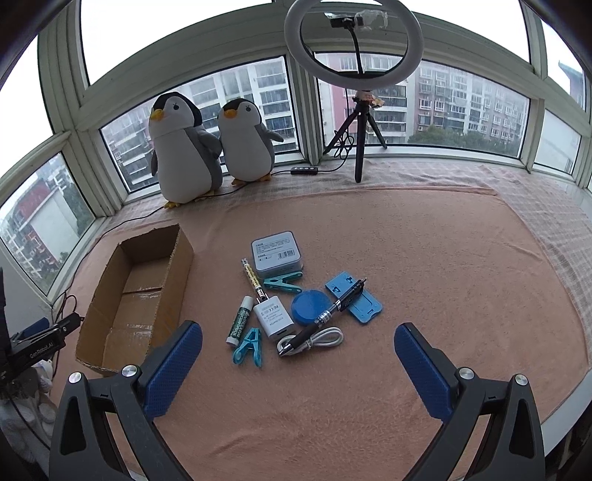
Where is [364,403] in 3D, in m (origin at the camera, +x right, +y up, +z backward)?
(0.071, -0.155, -0.197)

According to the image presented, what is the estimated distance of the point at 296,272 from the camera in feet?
1.051

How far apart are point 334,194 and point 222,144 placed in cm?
29.3

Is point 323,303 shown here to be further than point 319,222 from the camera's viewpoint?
No

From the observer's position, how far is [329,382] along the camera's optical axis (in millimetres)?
221

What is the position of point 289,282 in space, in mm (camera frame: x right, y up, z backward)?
(-10, -37, -324)

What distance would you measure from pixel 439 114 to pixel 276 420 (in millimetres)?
824

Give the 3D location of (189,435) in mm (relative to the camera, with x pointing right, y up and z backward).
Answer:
(-125, -209, -183)

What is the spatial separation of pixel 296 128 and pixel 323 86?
14.2 cm

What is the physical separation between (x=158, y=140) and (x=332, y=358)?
57.0 cm

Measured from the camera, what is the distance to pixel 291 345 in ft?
0.773

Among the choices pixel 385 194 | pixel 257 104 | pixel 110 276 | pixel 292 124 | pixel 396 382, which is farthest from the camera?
pixel 292 124

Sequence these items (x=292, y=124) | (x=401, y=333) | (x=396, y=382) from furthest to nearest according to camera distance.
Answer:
1. (x=292, y=124)
2. (x=396, y=382)
3. (x=401, y=333)

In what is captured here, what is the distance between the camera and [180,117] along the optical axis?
0.399 m

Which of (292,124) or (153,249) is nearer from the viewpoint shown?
(153,249)

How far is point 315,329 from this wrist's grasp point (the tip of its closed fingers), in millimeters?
128

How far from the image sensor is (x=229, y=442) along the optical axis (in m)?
0.179

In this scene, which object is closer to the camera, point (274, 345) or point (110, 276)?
point (274, 345)

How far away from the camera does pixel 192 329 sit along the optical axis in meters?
0.096

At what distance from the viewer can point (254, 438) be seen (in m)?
0.183

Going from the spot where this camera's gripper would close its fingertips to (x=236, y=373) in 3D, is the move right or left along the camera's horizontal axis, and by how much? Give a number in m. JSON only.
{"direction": "left", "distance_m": 0.073}

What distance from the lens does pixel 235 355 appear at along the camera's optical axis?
0.788 feet

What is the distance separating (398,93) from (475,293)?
1.830 ft

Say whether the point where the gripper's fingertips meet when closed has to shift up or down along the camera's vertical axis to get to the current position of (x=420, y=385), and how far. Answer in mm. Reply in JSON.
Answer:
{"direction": "down", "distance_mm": 17}

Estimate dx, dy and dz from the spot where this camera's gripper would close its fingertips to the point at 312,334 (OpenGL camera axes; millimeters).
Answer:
(16, -51, -117)

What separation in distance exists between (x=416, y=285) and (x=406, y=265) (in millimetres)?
38

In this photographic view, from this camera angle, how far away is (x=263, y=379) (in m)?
0.232
